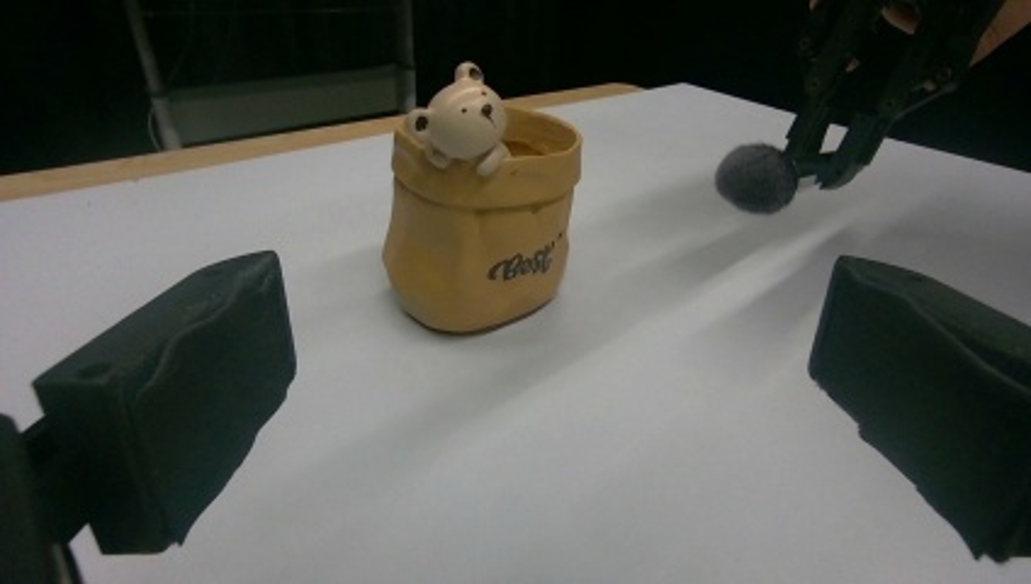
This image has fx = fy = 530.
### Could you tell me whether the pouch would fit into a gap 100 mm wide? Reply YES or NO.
YES.

